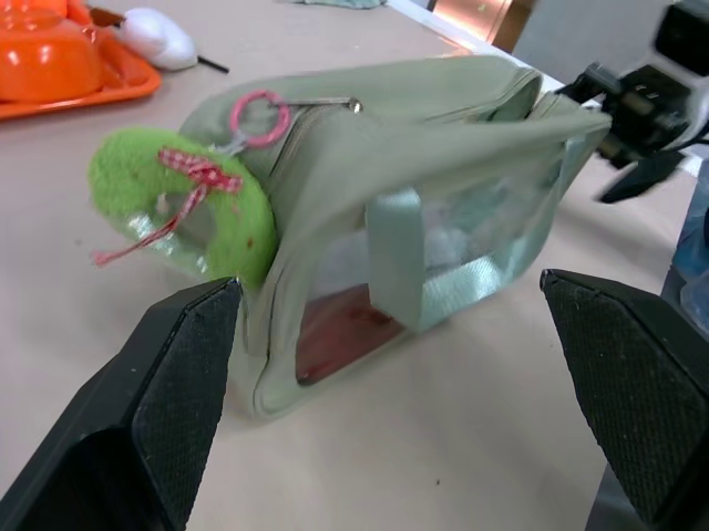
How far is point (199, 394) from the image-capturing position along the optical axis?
0.251 ft

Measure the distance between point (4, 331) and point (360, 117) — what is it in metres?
0.209

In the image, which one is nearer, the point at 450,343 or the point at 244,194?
the point at 244,194

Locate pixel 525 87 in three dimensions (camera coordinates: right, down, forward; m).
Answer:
(0.096, -0.099, 0.247)

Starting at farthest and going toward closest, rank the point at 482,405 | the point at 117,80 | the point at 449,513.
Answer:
the point at 117,80
the point at 482,405
the point at 449,513

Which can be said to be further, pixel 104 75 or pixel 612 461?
pixel 104 75

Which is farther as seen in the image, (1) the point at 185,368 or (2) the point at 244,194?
(2) the point at 244,194

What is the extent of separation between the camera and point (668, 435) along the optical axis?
2.49 inches

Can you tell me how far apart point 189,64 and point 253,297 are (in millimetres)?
368

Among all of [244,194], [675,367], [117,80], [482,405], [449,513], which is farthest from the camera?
[117,80]

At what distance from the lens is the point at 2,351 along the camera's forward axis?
215 mm

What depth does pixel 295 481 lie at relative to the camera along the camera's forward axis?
21.7 centimetres

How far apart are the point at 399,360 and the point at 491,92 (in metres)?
0.167

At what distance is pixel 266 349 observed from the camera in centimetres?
18.7

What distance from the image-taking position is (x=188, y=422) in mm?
72

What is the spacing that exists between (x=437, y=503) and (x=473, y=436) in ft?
0.156

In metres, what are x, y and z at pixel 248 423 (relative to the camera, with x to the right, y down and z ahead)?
(-0.056, 0.084, 0.229)

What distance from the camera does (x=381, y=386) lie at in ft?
0.869

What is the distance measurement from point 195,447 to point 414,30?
817 mm

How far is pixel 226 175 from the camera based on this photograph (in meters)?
0.166

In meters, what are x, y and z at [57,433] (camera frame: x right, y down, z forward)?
(-0.039, 0.022, 0.056)

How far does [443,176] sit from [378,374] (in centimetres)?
13.8

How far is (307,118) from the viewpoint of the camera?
0.620ft
